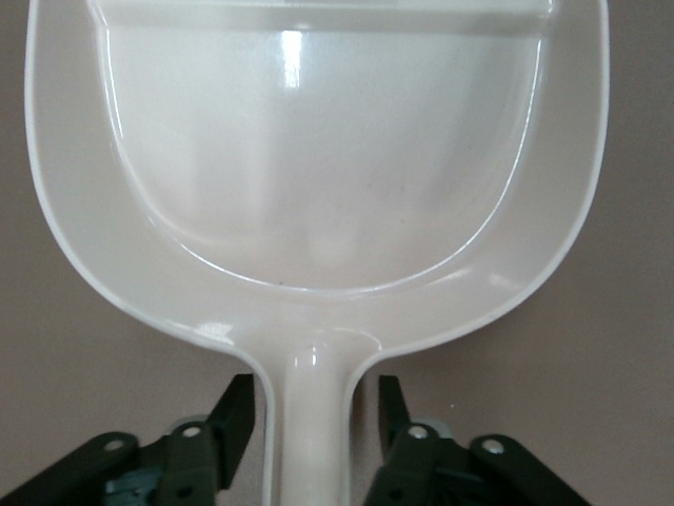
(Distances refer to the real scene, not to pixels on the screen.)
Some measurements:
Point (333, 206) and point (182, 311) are 86 millimetres apart.
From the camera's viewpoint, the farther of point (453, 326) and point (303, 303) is point (303, 303).
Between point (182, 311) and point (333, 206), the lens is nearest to point (182, 311).
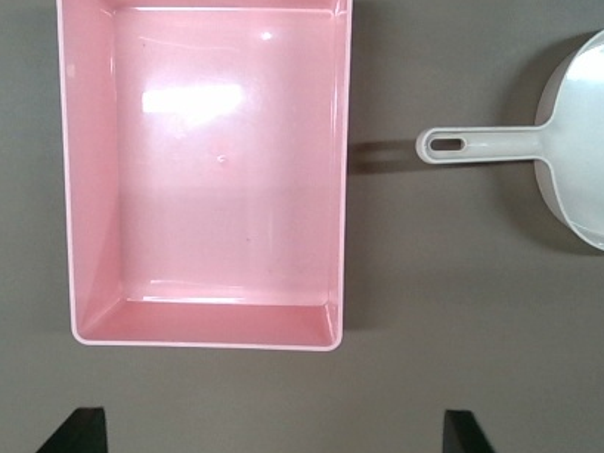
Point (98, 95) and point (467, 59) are 361 millimetres apart.
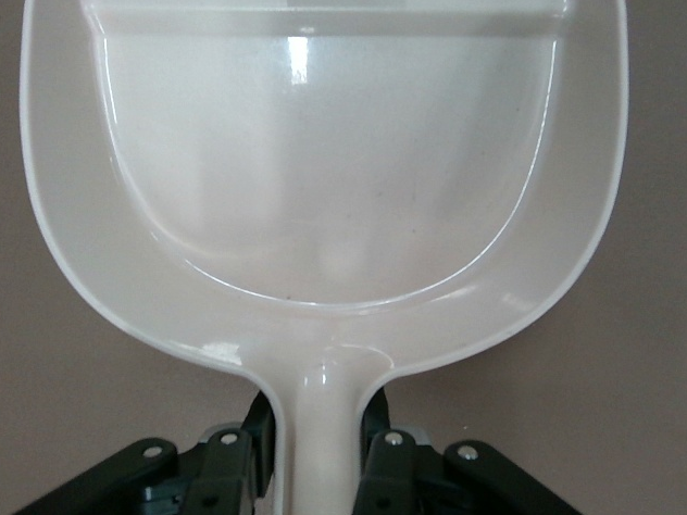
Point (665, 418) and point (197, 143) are 260 millimetres apart.
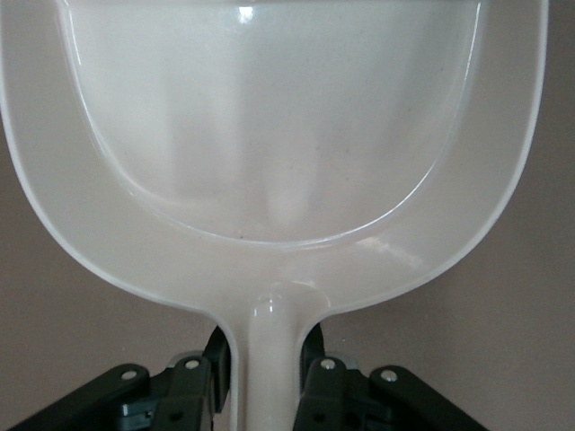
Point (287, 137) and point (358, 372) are 122 millimetres apart.
